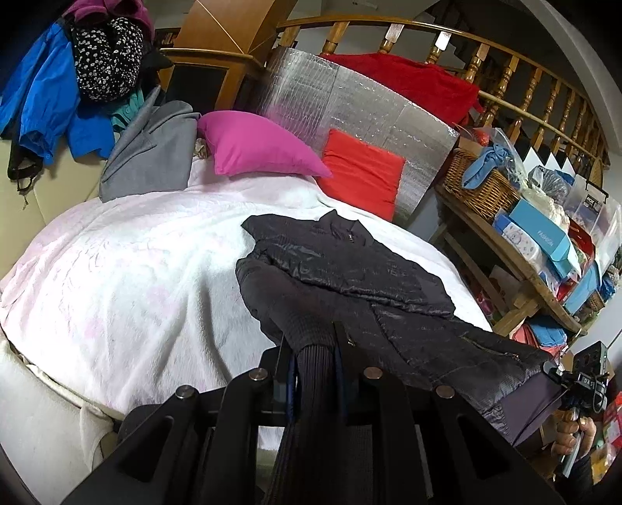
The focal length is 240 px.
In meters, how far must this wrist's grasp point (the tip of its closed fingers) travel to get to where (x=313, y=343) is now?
0.03

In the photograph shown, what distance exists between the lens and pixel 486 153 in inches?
28.66

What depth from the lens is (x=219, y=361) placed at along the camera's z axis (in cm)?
28.3

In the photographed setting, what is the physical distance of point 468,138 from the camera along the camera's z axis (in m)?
0.83

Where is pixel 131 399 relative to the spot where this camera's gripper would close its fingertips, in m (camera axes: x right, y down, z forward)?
(-0.215, 0.123, 0.063)

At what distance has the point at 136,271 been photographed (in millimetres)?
322

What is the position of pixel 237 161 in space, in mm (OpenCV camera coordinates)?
(-190, -271, 555)

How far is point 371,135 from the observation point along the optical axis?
3.422 feet

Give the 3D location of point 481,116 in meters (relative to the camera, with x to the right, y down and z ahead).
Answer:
(1.044, -0.925, 0.965)

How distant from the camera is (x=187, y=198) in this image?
0.55 m

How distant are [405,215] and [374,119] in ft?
1.86

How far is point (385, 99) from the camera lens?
0.92 m

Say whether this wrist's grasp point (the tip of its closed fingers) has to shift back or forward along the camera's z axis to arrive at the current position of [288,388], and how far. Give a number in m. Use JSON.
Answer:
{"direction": "back", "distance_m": 0.056}

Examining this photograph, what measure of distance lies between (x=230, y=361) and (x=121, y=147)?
23.57 inches

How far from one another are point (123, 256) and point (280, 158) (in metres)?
0.48

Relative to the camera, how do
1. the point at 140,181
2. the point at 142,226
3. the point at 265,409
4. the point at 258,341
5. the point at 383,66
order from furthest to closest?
the point at 383,66 > the point at 140,181 > the point at 142,226 > the point at 258,341 > the point at 265,409

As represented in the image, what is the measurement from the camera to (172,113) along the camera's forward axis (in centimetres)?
55.5

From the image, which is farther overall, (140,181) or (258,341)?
(140,181)

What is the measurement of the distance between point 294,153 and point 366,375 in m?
0.70

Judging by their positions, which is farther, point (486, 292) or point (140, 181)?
point (486, 292)

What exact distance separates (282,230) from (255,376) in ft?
1.39

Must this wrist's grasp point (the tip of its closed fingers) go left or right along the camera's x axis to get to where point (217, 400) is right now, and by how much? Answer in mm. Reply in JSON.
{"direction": "left", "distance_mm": 33}

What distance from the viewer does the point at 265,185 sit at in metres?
0.70

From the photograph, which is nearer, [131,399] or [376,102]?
[131,399]

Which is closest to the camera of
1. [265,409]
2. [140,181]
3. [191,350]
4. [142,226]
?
[265,409]

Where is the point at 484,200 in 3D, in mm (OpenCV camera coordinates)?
(746, -288, 804)

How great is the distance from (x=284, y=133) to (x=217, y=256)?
489 mm
